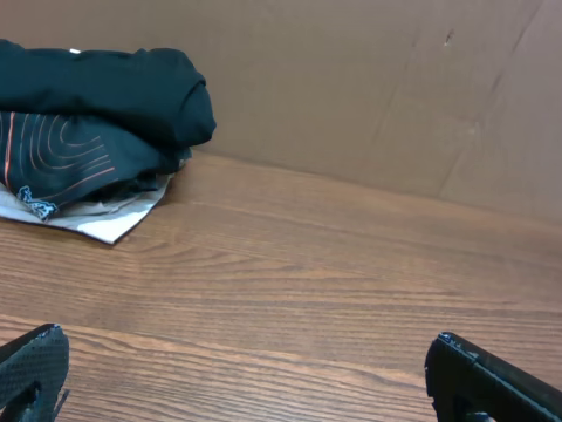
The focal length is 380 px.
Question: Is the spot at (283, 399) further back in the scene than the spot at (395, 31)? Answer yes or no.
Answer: no

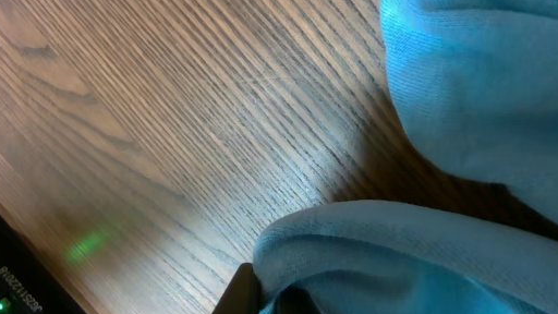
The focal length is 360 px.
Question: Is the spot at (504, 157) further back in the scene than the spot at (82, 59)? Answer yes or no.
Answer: no

